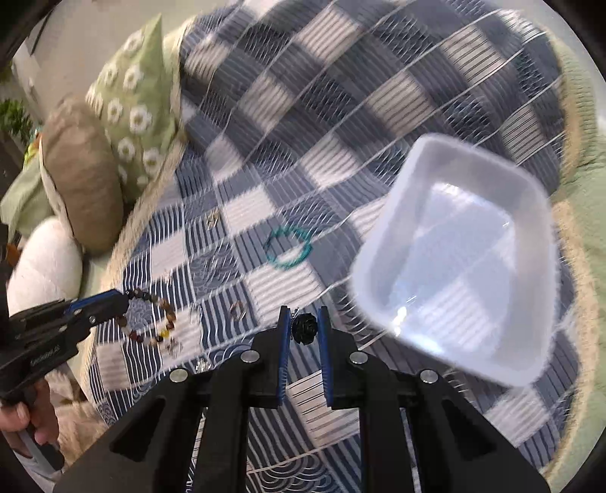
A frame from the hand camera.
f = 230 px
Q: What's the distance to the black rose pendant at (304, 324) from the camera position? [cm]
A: 12.8 centimetres.
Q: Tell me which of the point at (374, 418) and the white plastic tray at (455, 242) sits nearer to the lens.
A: The point at (374, 418).
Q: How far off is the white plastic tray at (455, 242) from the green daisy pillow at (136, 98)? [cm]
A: 53.3 centimetres.
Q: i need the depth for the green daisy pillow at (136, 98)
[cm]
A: 25.7 centimetres.
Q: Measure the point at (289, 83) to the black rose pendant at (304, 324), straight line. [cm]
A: 32.8 centimetres.
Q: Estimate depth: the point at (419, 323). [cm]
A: 20.7 centimetres.
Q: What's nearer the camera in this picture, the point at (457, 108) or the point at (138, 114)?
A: The point at (457, 108).
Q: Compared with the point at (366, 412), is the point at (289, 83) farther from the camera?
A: Yes.
